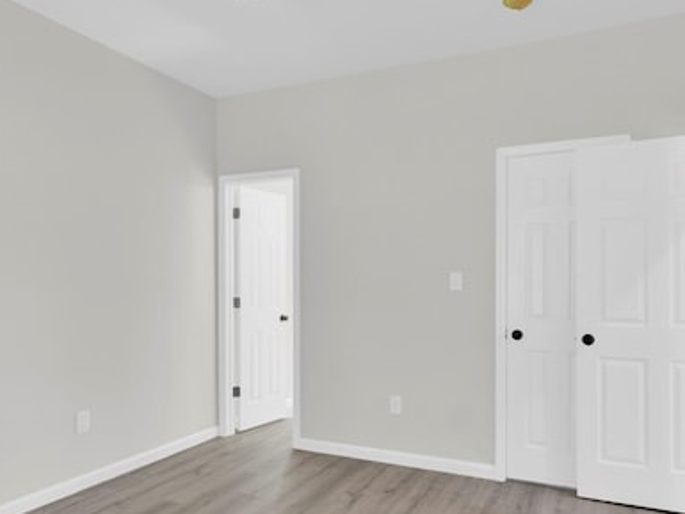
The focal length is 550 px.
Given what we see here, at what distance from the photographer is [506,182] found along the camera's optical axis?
357cm

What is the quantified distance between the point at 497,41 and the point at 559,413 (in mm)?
2326

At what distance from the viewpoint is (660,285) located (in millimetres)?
3050

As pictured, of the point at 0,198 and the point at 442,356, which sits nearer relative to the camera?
the point at 0,198

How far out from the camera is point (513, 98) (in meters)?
3.59

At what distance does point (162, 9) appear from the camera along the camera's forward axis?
3.15m

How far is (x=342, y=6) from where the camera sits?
3.12 meters

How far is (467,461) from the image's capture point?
11.7 feet

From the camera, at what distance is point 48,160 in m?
3.19

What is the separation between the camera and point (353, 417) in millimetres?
3930

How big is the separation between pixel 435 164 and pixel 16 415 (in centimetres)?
293

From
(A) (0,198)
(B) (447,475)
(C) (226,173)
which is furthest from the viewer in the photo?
(C) (226,173)

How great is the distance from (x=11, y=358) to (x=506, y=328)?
114 inches

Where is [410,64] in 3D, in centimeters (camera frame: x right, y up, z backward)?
(46, 129, -388)

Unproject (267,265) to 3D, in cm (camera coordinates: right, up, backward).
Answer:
(-67, -9, -494)

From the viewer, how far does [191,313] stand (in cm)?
422

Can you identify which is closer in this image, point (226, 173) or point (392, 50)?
point (392, 50)

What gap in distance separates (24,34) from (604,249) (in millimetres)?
3435

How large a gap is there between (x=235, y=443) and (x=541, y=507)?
2288 mm

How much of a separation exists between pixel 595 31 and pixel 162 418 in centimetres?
376

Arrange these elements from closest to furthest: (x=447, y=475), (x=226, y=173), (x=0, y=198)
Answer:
(x=0, y=198) < (x=447, y=475) < (x=226, y=173)

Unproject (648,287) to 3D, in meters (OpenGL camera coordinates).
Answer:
(1.68, -0.17, -3.08)

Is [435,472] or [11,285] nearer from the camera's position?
[11,285]
